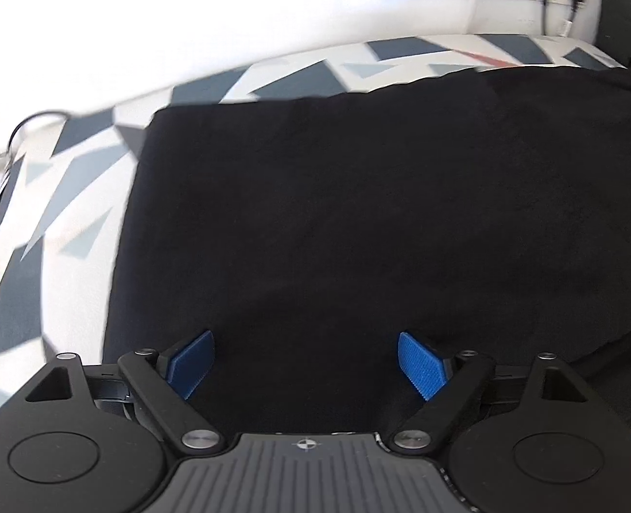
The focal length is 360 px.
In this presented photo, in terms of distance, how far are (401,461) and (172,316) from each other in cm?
17.8

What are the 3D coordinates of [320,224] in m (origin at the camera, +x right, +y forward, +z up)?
(0.003, 0.230, 0.020)

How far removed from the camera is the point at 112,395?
0.278ft

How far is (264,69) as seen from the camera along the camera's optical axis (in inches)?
16.24

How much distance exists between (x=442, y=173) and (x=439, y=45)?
0.957 ft

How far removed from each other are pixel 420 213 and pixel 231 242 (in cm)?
12.4

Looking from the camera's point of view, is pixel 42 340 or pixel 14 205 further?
pixel 14 205

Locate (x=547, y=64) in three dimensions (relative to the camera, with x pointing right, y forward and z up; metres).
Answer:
(0.316, 0.360, 0.254)

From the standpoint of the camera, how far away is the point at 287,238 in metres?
0.23

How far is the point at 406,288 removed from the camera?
0.651 ft

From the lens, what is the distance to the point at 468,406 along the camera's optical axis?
74mm

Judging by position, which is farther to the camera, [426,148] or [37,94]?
[37,94]

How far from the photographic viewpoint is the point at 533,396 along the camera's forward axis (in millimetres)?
70

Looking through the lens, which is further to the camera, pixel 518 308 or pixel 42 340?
pixel 42 340

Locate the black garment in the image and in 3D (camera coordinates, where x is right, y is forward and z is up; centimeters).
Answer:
(377, 219), at (3.9, 22.7, 2.3)

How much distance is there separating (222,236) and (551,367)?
0.20 meters

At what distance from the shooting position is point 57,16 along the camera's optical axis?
12.21 inches

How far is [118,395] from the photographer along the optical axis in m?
0.09
